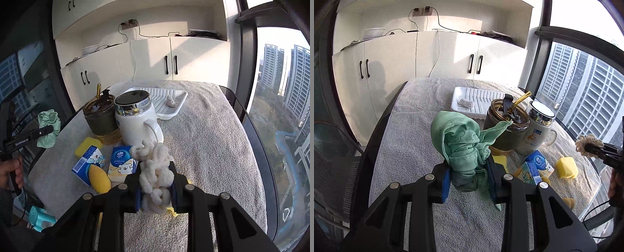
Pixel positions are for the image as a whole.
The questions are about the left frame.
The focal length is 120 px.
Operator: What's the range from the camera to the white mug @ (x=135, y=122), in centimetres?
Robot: 21.9 cm.
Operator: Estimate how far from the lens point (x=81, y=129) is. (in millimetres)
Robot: 373 mm.
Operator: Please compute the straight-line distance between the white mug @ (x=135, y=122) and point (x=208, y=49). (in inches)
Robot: 27.2 in.
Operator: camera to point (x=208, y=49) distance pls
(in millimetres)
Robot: 532 mm.
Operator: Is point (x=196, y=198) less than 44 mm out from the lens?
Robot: No.
